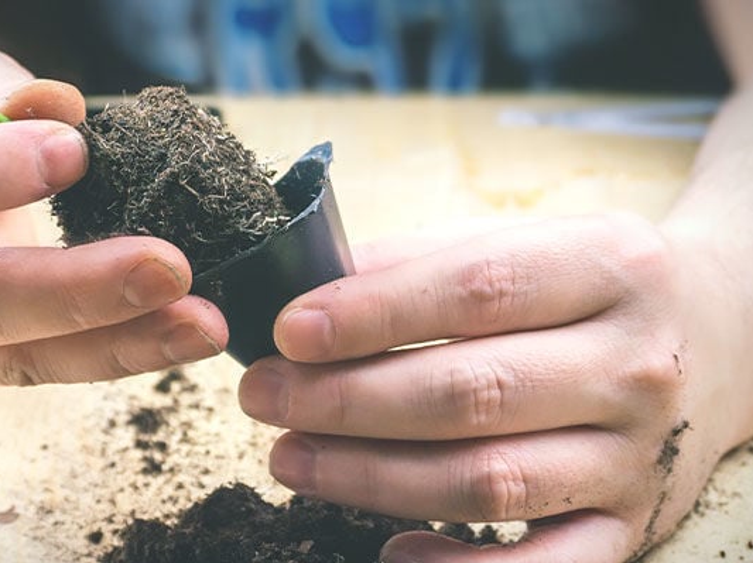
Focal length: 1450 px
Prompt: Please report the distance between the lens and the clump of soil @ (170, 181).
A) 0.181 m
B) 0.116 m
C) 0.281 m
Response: C

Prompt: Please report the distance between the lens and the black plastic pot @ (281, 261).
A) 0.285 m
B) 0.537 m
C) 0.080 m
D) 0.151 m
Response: A

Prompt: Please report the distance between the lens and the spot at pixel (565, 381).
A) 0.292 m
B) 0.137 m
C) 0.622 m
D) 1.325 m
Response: A

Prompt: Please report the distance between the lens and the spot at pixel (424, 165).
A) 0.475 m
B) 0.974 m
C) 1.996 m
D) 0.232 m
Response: A

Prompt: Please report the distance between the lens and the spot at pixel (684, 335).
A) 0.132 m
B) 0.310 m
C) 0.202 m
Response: B

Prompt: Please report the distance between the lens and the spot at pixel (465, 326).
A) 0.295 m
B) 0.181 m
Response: A

